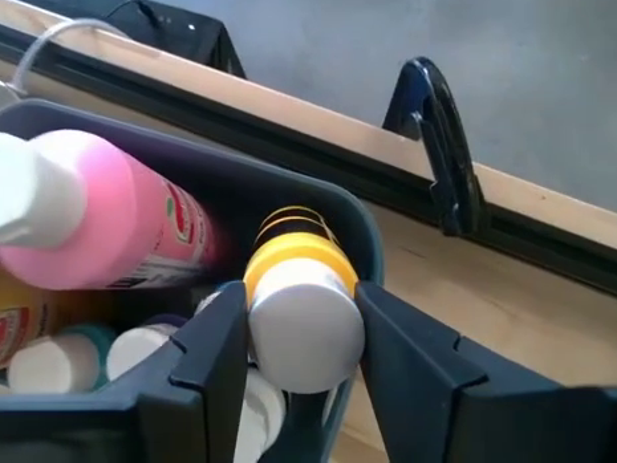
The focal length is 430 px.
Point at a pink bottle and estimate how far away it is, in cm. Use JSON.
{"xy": [93, 226], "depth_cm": 12.2}
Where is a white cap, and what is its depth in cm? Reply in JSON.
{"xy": [11, 193], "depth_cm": 10.0}
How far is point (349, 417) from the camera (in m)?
0.237
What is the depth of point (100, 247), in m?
0.124
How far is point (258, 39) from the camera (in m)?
1.185
